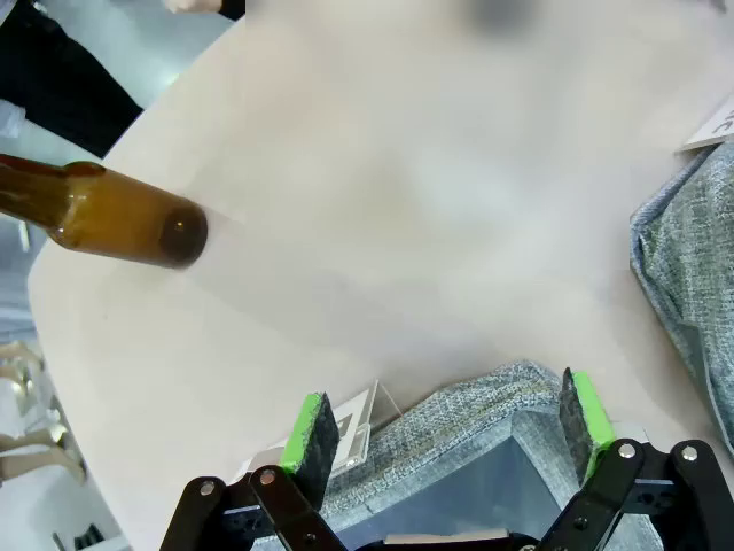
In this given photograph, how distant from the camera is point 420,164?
0.831 ft

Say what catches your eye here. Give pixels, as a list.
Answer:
- Bottle basket (459, 416)

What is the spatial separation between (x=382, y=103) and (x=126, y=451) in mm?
354

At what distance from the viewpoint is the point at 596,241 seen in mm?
220

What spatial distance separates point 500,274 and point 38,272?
0.465 meters

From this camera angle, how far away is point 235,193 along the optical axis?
0.950 ft

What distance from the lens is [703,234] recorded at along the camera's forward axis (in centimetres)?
14.1

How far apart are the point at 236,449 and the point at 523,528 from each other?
0.202m

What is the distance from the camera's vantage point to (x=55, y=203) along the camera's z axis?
0.180 m

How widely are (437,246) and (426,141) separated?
68 millimetres

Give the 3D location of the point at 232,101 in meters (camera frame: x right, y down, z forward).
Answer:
(-0.108, -0.144, 0.299)

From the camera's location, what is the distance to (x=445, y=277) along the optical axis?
0.243m

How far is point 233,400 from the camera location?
27.6 centimetres

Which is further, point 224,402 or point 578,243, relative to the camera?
point 224,402

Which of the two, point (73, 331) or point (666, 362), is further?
point (73, 331)

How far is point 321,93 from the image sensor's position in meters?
0.277

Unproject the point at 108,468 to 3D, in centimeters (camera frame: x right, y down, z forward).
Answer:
(-24.5, 17.7, 31.1)

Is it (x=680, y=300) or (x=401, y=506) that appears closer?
(x=680, y=300)
